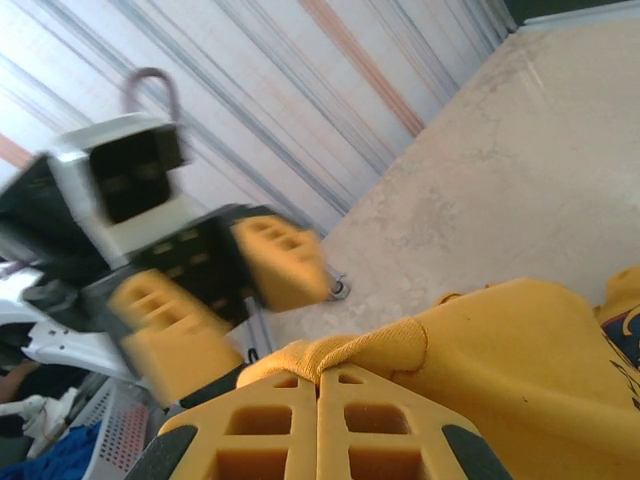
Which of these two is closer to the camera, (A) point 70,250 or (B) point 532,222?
(A) point 70,250

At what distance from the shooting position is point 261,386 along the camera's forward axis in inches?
3.05

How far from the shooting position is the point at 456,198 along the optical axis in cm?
56.7

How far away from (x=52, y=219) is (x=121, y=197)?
7.7cm

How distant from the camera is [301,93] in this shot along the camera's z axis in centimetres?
72.8

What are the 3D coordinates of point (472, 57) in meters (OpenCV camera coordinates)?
(0.313, -0.364, 0.791)

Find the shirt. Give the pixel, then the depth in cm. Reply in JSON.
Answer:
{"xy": [345, 352], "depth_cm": 8.7}

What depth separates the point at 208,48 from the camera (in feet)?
2.161

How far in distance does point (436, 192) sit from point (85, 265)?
493mm

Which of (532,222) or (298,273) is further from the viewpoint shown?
(532,222)

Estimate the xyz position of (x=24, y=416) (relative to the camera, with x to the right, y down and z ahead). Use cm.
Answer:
(-88.1, 53.8, 117.4)

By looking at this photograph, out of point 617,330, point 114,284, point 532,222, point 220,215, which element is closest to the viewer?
point 114,284

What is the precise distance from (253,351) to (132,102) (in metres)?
0.472

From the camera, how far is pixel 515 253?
44.0cm

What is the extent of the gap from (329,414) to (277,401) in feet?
0.036

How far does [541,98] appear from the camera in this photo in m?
0.564

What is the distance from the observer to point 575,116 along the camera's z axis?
49.7cm

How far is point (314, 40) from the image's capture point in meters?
0.701
